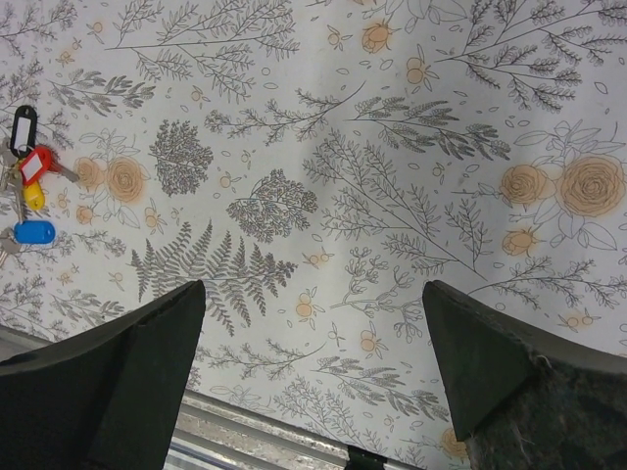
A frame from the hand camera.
Which is closer to where the photo was taken from, the keys located at (24,171) or point (151,404)? point (151,404)
Tell me which of point (172,111) and point (442,85) sits nearer to the lens. point (442,85)
Along the viewing direction, how far away is point (571,407) (meters)? 0.064 m
Point (248,236) and point (99,435): which is further from the camera? point (248,236)
